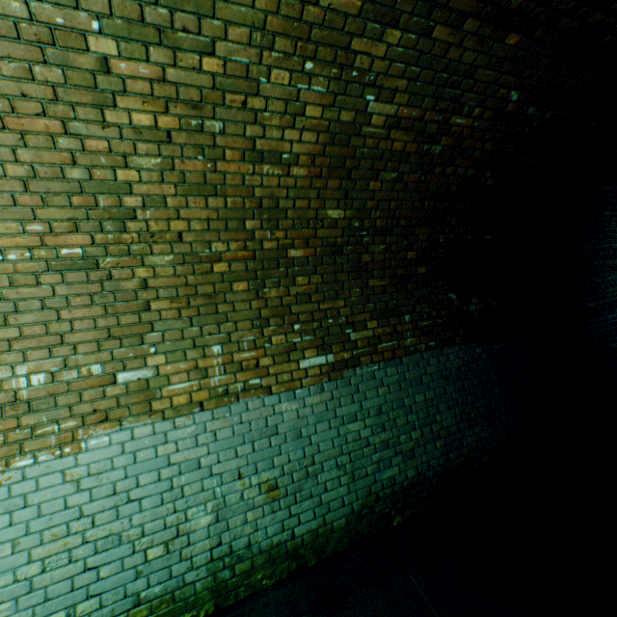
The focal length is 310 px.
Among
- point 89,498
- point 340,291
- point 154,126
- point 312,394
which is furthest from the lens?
point 340,291

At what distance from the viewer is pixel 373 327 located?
346cm

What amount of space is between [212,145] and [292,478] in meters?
2.96

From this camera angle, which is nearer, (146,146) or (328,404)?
(146,146)

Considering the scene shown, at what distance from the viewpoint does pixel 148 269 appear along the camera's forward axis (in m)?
2.56

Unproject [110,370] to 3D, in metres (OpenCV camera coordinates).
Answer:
(-1.60, 0.50, 2.48)

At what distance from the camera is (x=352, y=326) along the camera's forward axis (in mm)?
3361

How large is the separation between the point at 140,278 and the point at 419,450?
3.34 m

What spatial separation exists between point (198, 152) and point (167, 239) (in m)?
0.73

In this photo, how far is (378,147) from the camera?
2.90 metres

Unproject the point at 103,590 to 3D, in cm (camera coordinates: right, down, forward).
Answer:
(-150, 207, 227)

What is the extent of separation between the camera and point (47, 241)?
2.25 metres

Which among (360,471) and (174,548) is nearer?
(174,548)

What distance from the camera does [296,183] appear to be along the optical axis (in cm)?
279

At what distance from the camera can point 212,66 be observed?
2.05m

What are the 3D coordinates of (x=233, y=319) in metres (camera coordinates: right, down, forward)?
(-0.70, 0.10, 2.88)

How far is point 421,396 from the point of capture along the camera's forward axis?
11.8 ft

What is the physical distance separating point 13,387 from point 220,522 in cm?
190

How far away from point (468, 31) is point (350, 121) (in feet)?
3.44

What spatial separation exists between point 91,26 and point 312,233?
202 cm

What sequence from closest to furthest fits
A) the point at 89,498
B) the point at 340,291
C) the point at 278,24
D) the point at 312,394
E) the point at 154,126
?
1. the point at 278,24
2. the point at 154,126
3. the point at 89,498
4. the point at 312,394
5. the point at 340,291

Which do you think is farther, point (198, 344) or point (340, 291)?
point (340, 291)

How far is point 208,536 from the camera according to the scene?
2.57m
